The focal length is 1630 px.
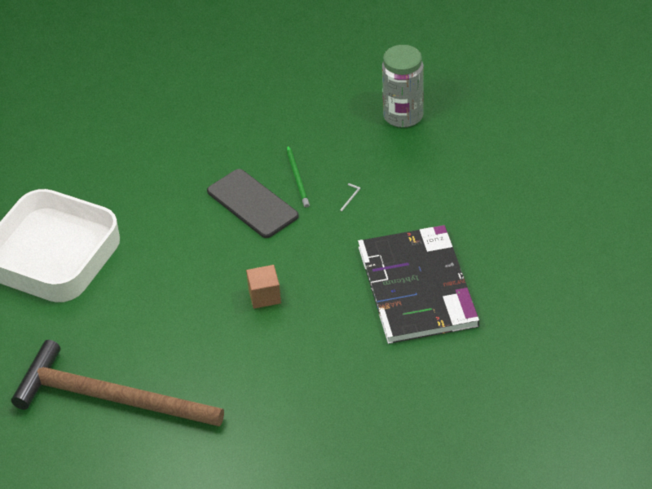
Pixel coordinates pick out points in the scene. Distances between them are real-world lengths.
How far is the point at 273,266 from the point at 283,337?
0.371 ft

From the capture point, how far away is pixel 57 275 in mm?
2470

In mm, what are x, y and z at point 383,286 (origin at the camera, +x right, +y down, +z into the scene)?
(85, 62, 2409)

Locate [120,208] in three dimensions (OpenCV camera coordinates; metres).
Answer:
(-0.325, -0.057, 2.569)

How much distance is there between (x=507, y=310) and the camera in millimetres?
2386

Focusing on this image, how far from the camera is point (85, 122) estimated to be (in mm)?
2713

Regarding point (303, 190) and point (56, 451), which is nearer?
point (56, 451)

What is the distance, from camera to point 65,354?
2.36 metres

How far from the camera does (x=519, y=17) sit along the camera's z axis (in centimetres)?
285.6

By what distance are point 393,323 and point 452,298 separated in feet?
0.33

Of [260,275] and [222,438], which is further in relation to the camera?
[260,275]

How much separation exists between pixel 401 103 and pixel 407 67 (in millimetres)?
73

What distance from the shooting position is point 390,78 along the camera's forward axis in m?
2.60

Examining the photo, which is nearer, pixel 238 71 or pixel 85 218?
pixel 85 218

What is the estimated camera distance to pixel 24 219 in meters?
2.56

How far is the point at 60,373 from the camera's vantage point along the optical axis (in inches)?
90.79

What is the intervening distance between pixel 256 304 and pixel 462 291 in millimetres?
304

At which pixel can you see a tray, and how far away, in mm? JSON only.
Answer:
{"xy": [55, 244], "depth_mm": 2515}

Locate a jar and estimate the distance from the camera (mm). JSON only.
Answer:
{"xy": [403, 85], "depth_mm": 2599}
